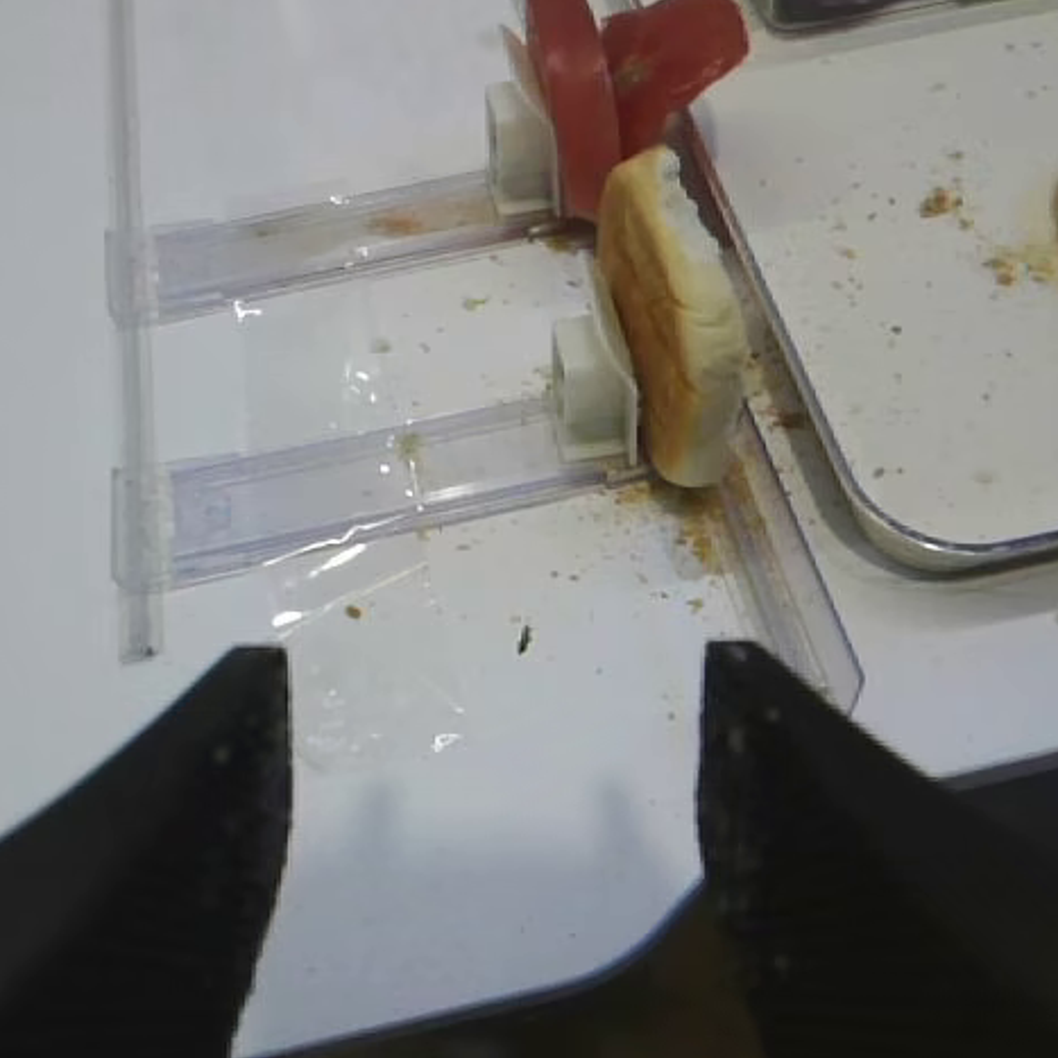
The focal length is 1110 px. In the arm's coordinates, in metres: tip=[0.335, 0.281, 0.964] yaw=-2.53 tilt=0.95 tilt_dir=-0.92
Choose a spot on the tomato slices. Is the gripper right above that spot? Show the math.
Tomato slices: at (608, 87)
Where the gripper would land: (523, 970)
Offset right in the picture ≈ 0.032 m
Offset up in the picture ≈ 0.223 m
Picture right, in the arm's axes = (cos(yaw), sin(yaw)) = (cos(-2.53), sin(-2.53)) = (-0.819, -0.574)
Picture up, in the arm's axes = (-sin(yaw), cos(yaw)) = (0.574, -0.819)
Move = offset right × picture right + offset up × picture up = 0.032 × (-0.819, -0.574) + 0.223 × (0.574, -0.819) = (0.102, -0.201) m
Target = tip + move = (0.335, 0.281) + (0.102, -0.201) = (0.437, 0.080) m
Length of the move = √(0.102² + (-0.201)²) = 0.225 m
Lined up (within 0.02 m)? 0.225 ≥ 0.02, so no
